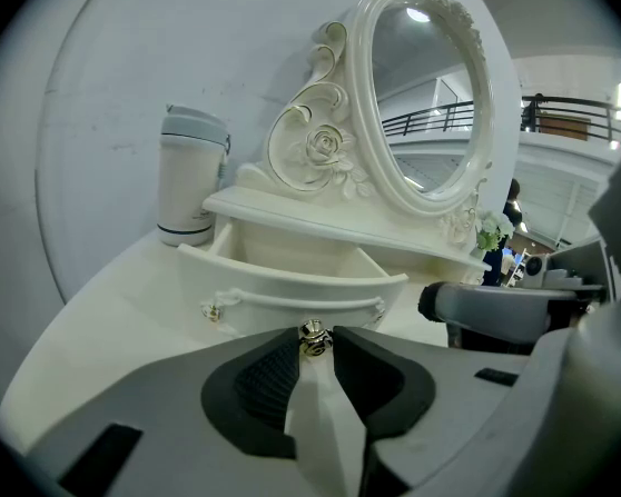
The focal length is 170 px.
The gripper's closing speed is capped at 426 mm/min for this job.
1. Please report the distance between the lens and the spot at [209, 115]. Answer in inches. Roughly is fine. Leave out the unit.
6
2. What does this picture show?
A gripper with black-padded fingers is in front of a white vanity table with an open drawer, an ornate oval mirror and a pale lidded tumbler.
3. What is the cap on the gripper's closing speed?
The closing speed is capped at 426 mm/min.
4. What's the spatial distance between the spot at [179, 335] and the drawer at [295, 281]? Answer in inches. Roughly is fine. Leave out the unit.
4
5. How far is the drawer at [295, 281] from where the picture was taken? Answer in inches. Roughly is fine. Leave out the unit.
4
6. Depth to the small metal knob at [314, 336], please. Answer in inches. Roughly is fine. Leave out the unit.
4
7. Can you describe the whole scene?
A white vanity table with an open, empty-looking drawer and an oval mirror in a carved frame stands against a pale wall, with a light-coloured tumbler on its left side. A grey gripper with black finger pads reaches in from the bottom, with a small shiny metal knob at its fingertips. In the background on the right are a railed upper level, some greenery with pale flowers and part of a person in dark clothing.
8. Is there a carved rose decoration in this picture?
Yes, there is a carved rose on the scrollwork.
